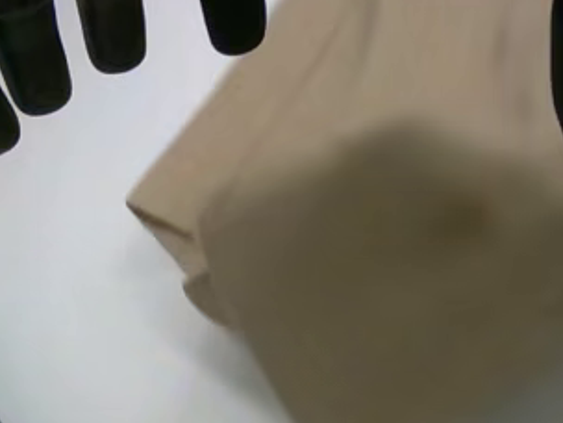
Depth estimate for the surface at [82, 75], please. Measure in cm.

Approx. 50 cm.

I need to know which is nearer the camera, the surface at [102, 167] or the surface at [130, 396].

The surface at [130, 396].

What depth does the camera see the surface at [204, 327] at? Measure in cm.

Approx. 30 cm.

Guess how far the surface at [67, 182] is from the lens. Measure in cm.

Approx. 44 cm.

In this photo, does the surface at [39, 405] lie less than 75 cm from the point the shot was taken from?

Yes.

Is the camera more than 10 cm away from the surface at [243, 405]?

Yes.

